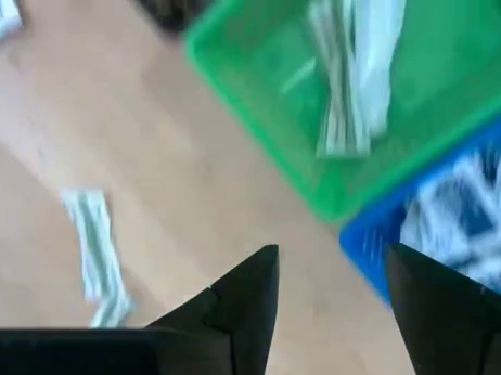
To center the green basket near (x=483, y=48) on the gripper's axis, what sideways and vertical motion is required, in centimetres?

right by 9.3 centimetres / up by 6.6 centimetres

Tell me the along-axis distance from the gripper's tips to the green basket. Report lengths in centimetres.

11.5 centimetres

